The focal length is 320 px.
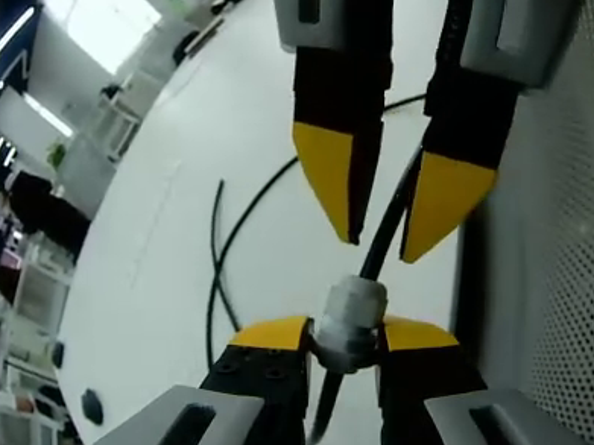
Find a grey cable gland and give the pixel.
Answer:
(345, 318)

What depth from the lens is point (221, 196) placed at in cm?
49.1

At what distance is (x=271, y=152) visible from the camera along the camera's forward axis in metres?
0.46

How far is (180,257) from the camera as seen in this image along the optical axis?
49.5cm

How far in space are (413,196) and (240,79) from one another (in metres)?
0.68

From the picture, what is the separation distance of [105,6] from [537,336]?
3.83 meters

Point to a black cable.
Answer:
[385, 236]

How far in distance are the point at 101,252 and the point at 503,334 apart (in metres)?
0.93

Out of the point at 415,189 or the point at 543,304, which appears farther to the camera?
the point at 543,304

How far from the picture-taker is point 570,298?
0.16 m

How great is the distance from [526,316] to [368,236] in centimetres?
15.9

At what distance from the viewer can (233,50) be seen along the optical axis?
0.83 meters

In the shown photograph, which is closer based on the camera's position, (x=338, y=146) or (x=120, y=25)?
(x=338, y=146)

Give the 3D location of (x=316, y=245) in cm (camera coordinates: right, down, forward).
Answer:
(2.0, 2.3, 33.0)

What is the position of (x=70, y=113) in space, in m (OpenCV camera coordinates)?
(-3.848, -1.584, 4.166)

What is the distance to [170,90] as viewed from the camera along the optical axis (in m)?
1.08

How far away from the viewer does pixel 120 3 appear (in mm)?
2317

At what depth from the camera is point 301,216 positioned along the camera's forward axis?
0.36 metres

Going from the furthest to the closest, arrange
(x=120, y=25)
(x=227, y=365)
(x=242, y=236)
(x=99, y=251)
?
(x=120, y=25)
(x=99, y=251)
(x=242, y=236)
(x=227, y=365)
